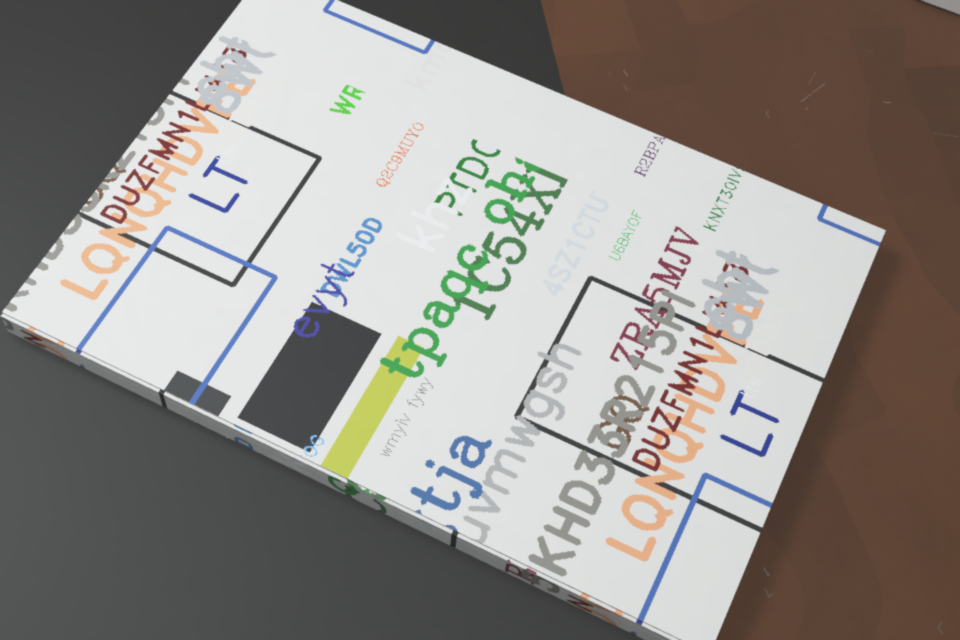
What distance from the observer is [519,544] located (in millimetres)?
428

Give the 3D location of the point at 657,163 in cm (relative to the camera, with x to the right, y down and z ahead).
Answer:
(6.1, -5.3, 49.9)

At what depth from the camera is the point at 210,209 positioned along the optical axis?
47.9 cm

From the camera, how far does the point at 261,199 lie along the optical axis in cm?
48.2

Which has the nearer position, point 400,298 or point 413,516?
point 413,516

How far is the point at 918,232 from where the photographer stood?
504 millimetres

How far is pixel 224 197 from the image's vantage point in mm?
481

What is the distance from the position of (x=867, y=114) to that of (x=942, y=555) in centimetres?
16.8

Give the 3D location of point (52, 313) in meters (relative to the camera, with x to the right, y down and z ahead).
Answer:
(-0.133, -0.002, 0.456)

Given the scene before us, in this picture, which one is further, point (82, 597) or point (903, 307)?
point (903, 307)

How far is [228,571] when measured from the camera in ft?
1.410

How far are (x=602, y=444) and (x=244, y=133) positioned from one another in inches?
6.39

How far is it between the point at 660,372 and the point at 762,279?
0.050 metres

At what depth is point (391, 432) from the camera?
0.443m

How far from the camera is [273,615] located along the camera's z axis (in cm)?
42.4

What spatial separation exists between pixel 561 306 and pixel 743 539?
94mm

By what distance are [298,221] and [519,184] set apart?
0.075m

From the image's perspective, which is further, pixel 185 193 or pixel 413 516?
pixel 185 193

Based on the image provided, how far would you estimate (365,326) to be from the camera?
18.13 inches

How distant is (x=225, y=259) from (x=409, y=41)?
0.358 ft

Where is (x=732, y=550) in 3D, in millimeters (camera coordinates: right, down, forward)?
(74, 68, 431)
